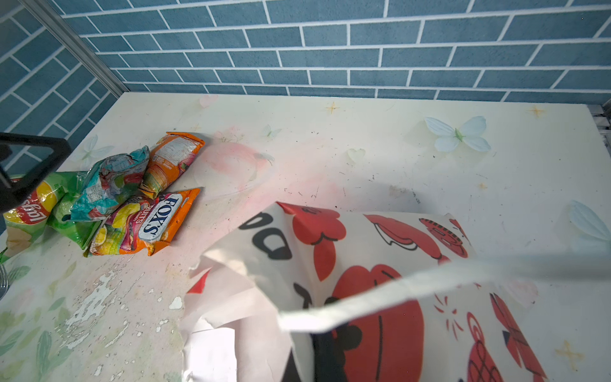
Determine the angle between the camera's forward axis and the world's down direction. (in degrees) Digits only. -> 33
